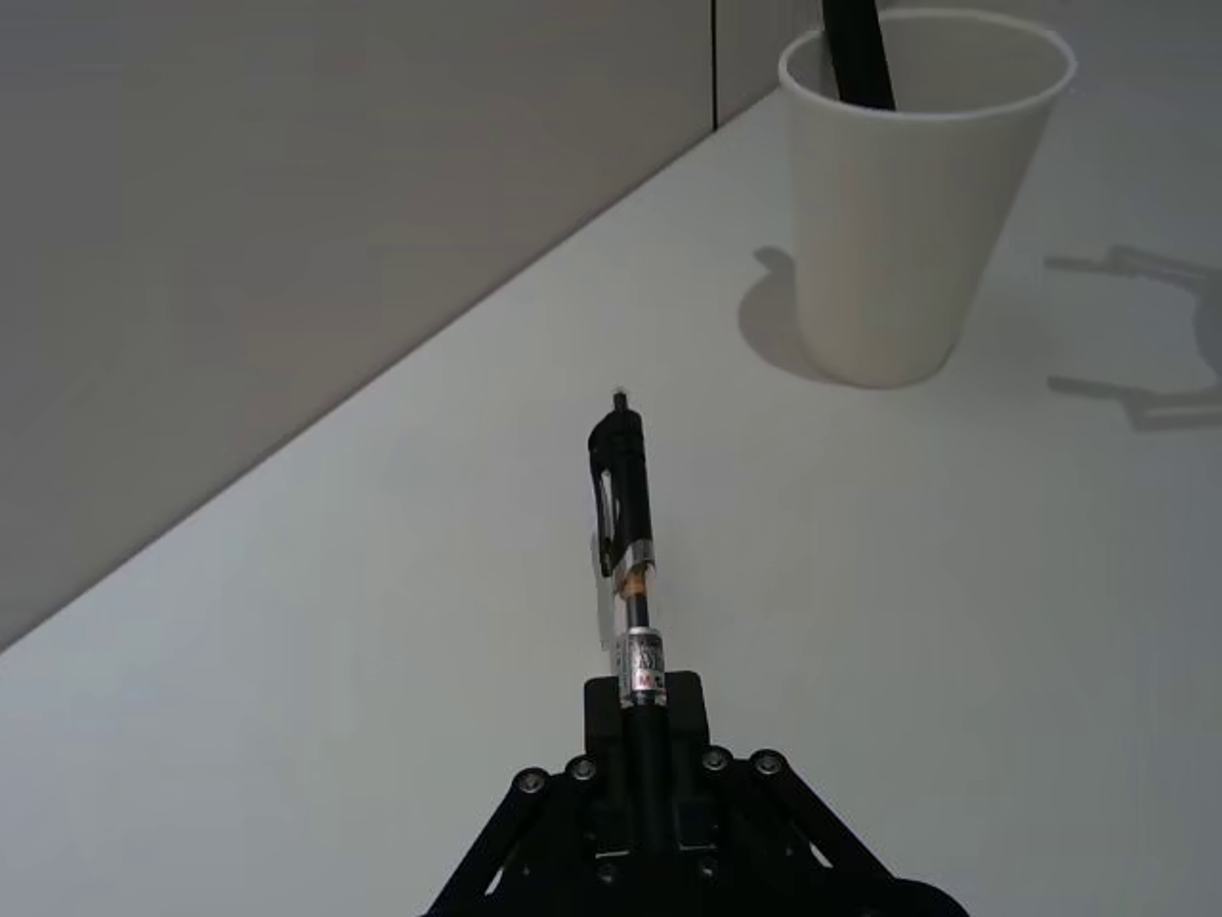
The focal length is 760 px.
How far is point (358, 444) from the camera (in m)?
0.291
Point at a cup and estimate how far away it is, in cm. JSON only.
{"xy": [905, 191], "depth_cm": 22.9}
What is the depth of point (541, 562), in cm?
24.5
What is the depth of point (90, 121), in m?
0.218
